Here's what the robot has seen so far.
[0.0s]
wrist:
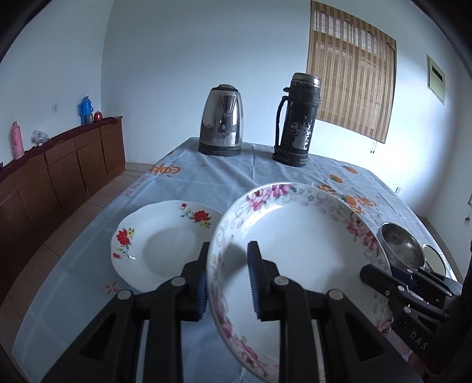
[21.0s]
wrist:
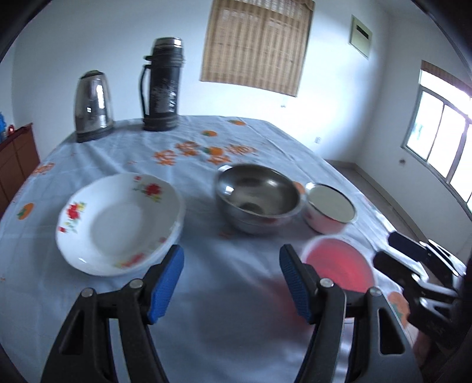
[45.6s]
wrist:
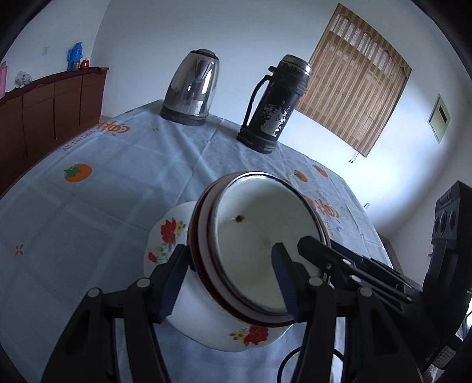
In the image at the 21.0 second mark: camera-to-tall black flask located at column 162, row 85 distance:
0.45 m
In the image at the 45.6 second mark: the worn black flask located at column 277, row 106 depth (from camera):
0.46 m
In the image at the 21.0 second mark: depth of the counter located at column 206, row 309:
0.16 m
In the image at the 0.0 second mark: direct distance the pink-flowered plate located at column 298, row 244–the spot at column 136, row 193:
0.34 m
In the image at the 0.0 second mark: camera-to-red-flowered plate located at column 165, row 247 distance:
0.25 m
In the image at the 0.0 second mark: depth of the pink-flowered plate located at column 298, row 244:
0.15 m
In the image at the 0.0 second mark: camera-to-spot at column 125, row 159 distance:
2.18 m
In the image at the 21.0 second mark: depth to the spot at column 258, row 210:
0.28 m
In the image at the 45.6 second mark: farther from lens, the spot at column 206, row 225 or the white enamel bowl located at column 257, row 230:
the white enamel bowl located at column 257, row 230
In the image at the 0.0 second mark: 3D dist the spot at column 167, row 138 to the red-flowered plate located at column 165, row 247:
2.01 m
